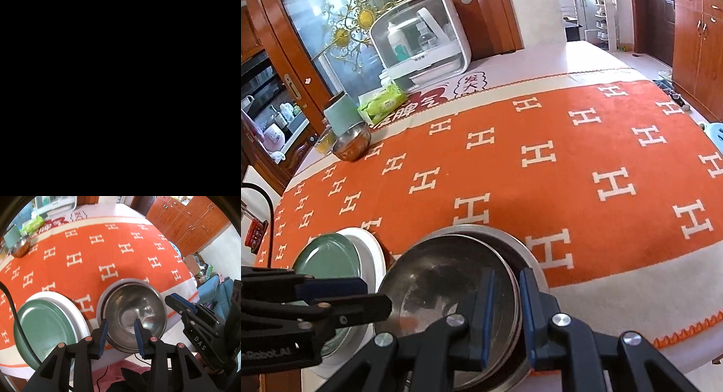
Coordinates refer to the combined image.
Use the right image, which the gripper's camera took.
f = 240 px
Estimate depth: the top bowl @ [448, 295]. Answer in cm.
16.0
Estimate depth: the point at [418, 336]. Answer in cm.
7.2
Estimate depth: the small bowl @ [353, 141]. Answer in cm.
45.3
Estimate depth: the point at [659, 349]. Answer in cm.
11.9
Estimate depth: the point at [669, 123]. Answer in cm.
27.3
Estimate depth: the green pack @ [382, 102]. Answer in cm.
59.6
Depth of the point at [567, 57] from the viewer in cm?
54.0
